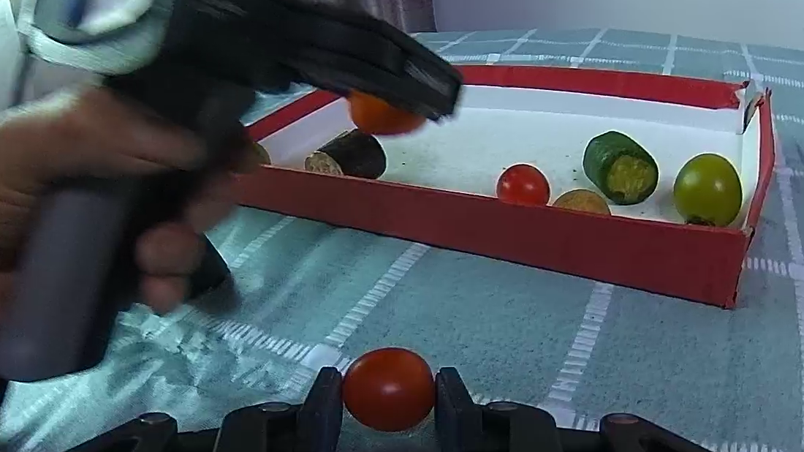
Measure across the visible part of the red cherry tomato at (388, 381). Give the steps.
True span: about 2.0 cm
Edge pixels: (388, 347), (388, 432)
Apparent span = 432 - 347 = 85 px
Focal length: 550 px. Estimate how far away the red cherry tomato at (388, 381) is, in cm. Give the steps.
Depth = focal length * true span / apparent span = 550 * 2.0 / 85 = 12.9 cm
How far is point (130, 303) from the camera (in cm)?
17.2
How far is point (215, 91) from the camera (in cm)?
15.8
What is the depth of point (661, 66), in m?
0.44
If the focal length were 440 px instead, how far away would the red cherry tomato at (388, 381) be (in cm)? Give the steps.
Depth = focal length * true span / apparent span = 440 * 2.0 / 85 = 10.4 cm
